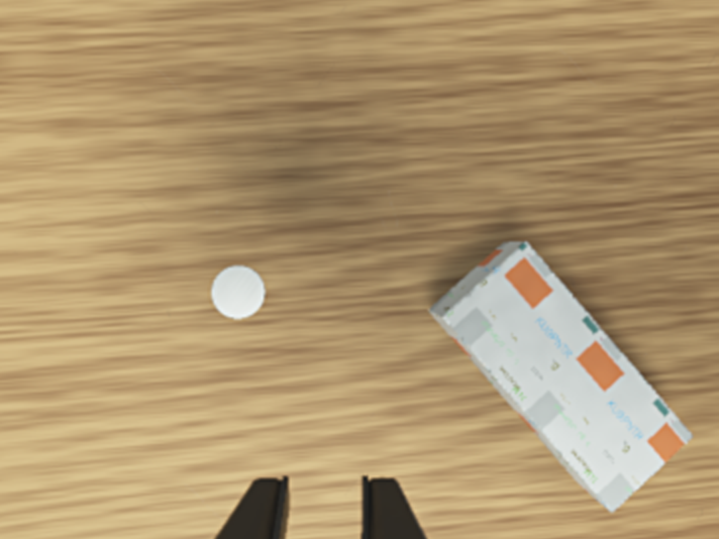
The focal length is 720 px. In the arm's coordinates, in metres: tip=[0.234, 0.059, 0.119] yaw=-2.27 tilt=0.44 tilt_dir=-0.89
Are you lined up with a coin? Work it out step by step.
Coin: pixel (238, 292)
Going straight down, the gripper lands at: (314, 354)
Error right in the picture ≈ -0.037 m
Error up in the picture ≈ 0.032 m
Picture right, in the arm's axes = (cos(yaw), sin(yaw)) = (cos(-2.27), sin(-2.27)) = (-0.644, -0.765)
Picture up, in the arm's axes = (-sin(yaw), cos(yaw)) = (0.765, -0.644)
Move = error right · picture right + error up · picture up = -0.037 · (-0.644, -0.765) + 0.032 · (0.765, -0.644) = (0.048, 0.008) m
Goal = tip + move = (0.234, 0.059) + (0.048, 0.008) = (0.282, 0.067) m
Distance to move = √(0.048² + 0.008²) = 0.049 m
Lined up (within 0.02 m)? 0.049 ≥ 0.02, so no
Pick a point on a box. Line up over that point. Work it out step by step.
Box: pixel (561, 373)
Going straight down, the gripper lands at: (314, 354)
Error right in the picture ≈ 0.113 m
Error up in the picture ≈ -0.006 m
Picture right, in the arm's axes = (cos(yaw), sin(yaw)) = (cos(-2.27), sin(-2.27)) = (-0.644, -0.765)
Picture up, in the arm's axes = (-sin(yaw), cos(yaw)) = (0.765, -0.644)
Move = error right · picture right + error up · picture up = 0.113 · (-0.644, -0.765) + (-0.006) · (0.765, -0.644) = (-0.077, -0.083) m
Goal = tip + move = (0.234, 0.059) + (-0.077, -0.083) = (0.157, -0.024) m
Distance to move = √((-0.077)² + (-0.083)²) = 0.113 m
Lined up to begin with (within 0.02 m)? 0.113 ≥ 0.02, so no
